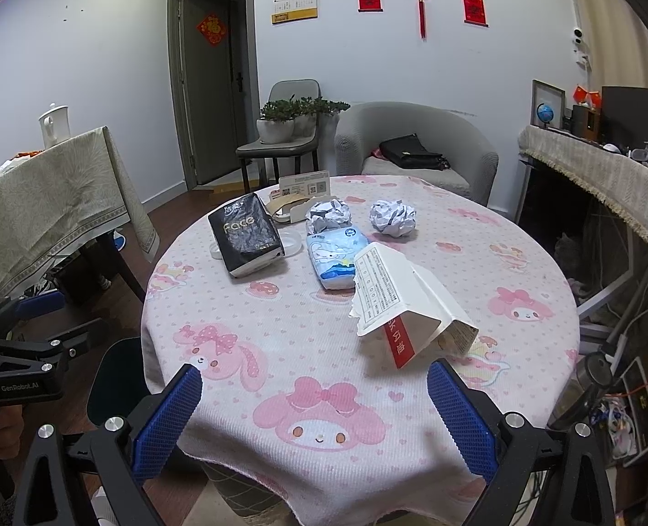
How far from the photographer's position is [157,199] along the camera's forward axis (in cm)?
203.5

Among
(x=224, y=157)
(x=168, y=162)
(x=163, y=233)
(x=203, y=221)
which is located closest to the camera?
(x=203, y=221)

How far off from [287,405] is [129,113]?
234.1 centimetres

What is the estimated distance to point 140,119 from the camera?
1633 mm

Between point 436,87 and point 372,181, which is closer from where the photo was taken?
point 372,181

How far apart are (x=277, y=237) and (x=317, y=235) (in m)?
0.046

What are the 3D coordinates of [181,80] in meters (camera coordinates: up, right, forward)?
(1.620, -1.210, 1.831)

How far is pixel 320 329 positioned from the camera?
0.654 feet

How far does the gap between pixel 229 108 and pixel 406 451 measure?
306.8cm

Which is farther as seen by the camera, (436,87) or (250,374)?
(436,87)

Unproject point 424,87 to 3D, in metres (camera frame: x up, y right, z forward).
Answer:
(1.039, 0.595, 1.341)

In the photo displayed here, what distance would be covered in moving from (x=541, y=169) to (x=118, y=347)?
1845mm

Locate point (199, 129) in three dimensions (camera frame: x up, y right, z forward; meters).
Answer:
(1.263, -1.136, 2.208)

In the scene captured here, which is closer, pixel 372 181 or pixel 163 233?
pixel 372 181

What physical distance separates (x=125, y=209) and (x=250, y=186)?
50.90 inches

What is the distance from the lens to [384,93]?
1.442 meters

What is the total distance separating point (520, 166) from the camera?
1256mm

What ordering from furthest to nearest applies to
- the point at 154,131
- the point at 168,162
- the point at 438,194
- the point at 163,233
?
the point at 168,162, the point at 154,131, the point at 163,233, the point at 438,194

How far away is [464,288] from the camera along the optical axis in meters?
0.233

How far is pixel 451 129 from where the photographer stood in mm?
1249

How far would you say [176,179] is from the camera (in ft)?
7.186

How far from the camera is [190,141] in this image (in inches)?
85.37

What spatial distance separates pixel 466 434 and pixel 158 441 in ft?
0.323
